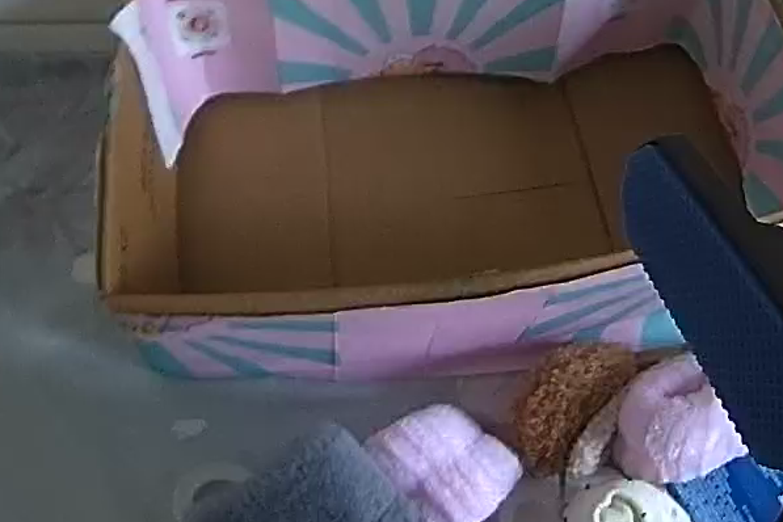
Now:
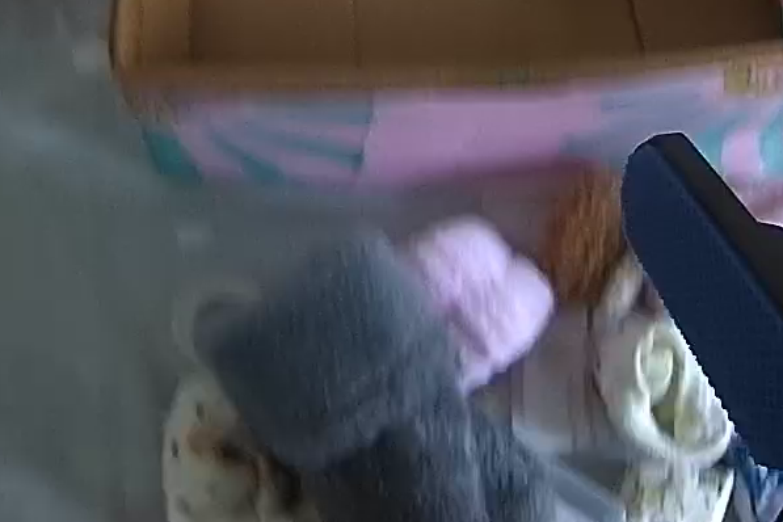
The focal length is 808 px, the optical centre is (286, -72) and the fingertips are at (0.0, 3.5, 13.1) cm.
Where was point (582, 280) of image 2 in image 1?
[547, 449]
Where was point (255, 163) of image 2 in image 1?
[240, 363]
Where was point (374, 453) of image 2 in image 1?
out of view
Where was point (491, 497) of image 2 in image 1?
out of view
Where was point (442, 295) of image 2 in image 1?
[407, 475]
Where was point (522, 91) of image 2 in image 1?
[476, 297]
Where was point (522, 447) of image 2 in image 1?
out of view
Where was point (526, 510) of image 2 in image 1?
out of view
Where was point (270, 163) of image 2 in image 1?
[254, 363]
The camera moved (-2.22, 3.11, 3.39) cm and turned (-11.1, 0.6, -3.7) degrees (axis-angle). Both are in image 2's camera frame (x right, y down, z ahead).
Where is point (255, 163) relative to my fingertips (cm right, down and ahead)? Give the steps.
Same point in image 1: (240, 363)
Lens distortion: too large to triangulate
Estimated depth: about 30.5 cm
Right of the camera: about -1.2 cm
Down from the camera: about 9.2 cm
Offset = (right, down, depth) - fingertips = (-1.2, 9.2, 30.5) - (0.0, 3.5, 13.1) = (-1.2, 5.7, 17.4) cm
Is that point where the fingertips would close? no
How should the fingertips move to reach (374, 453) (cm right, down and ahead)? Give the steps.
Same point in image 1: out of view, so can't triangulate
Estimated depth: about 21.0 cm
Right of the camera: about 2.7 cm
Down from the camera: about 16.2 cm
Offset = (right, down, depth) - fingertips = (2.7, 16.2, 21.0) - (0.0, 3.5, 13.1) = (2.7, 12.7, 7.9) cm
Is that point where the fingertips would close? no
